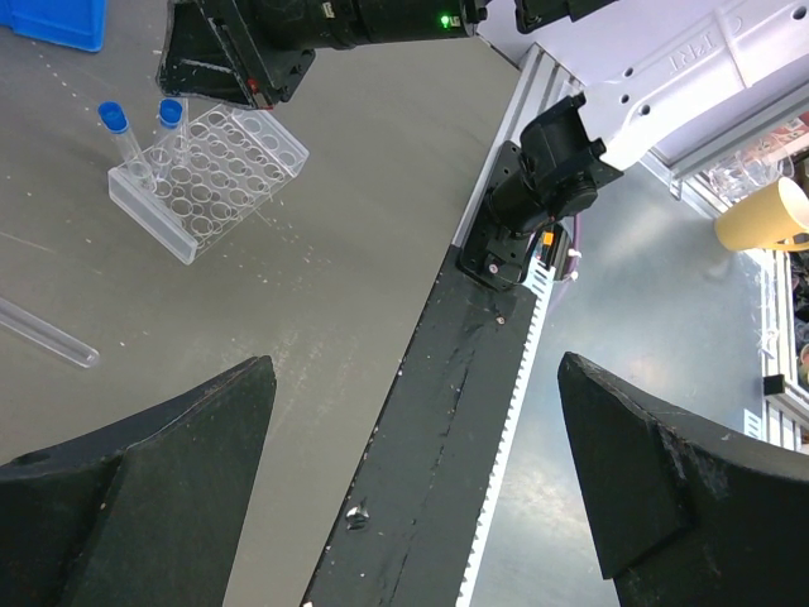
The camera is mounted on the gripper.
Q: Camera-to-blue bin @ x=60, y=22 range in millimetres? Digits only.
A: 365
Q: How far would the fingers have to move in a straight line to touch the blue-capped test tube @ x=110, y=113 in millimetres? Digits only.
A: 265
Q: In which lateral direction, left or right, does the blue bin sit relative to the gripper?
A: left
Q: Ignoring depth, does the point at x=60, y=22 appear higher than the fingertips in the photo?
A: yes
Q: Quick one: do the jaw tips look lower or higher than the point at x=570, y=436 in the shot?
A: higher
